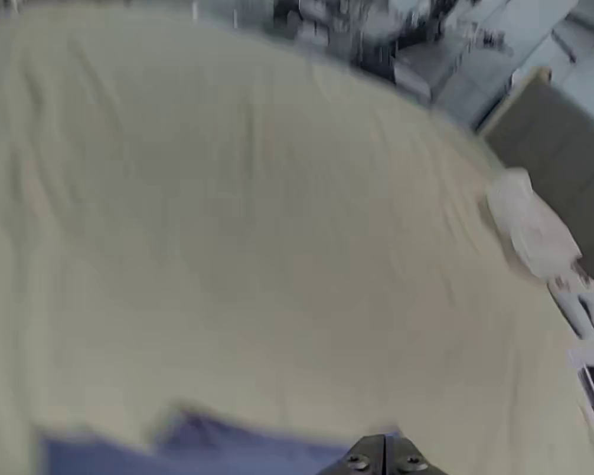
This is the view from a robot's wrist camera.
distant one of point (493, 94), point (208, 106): point (493, 94)
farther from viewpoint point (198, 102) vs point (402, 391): point (198, 102)
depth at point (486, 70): 98.7 in
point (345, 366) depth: 9.7 in
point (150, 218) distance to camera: 10.9 in
